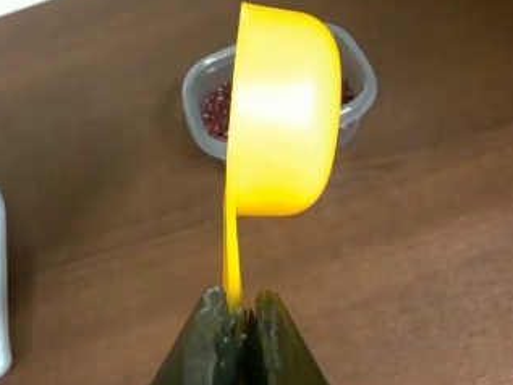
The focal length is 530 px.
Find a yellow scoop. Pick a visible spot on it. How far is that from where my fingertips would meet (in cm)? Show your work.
Where the fingertips would meet: at (246, 315), depth ≈ 9.5 cm
Yellow scoop: at (287, 88), depth ≈ 12.7 cm
Forward = object depth − fingertip depth = 12.7 − 9.5 = 3.2 cm
Right of the fingertips ≈ 1.0 cm
Down from the fingertips ≈ -4.3 cm
Total distance = √(forward² + right² + down²) = √(3.2² + 1.0² + (-4.3)²) = 5.5 cm
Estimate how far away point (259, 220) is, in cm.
45.8
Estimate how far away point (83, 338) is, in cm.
42.0
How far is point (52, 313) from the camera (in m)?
0.44
